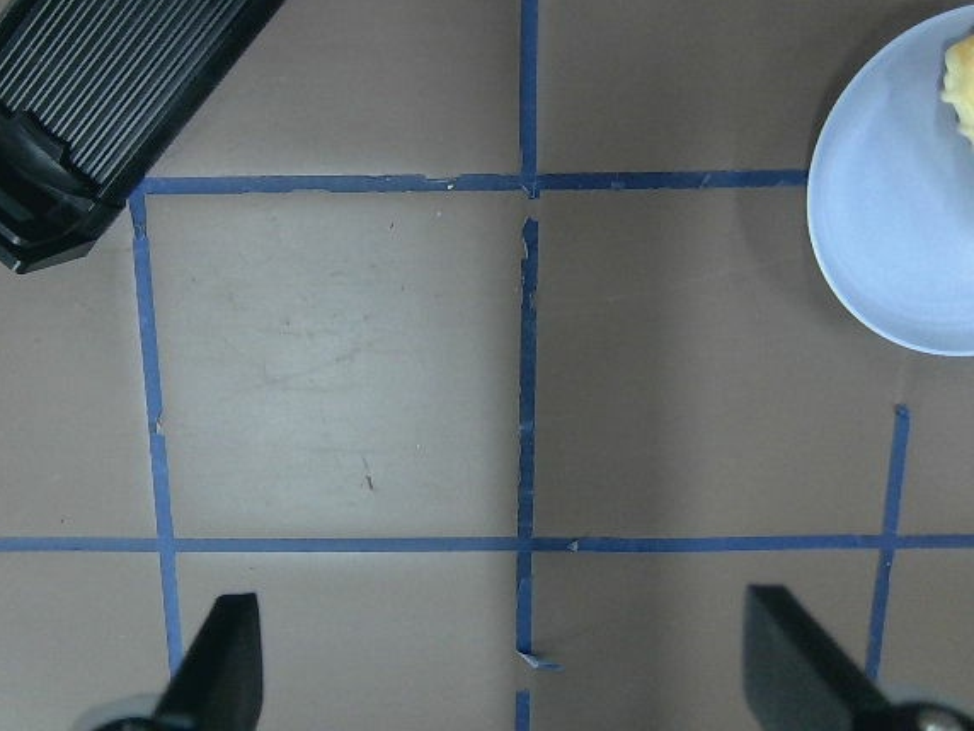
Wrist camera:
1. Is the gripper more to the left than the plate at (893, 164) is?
Yes.
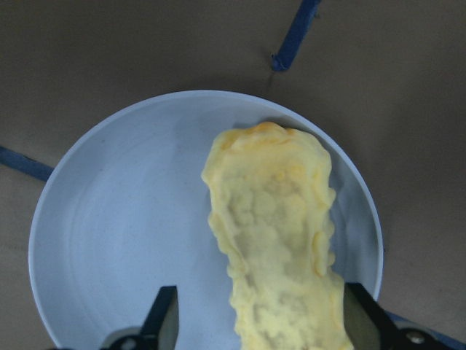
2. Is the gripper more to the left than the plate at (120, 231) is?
No.
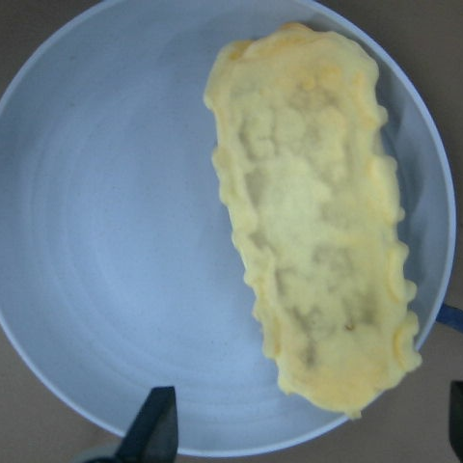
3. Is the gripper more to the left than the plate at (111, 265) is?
No.
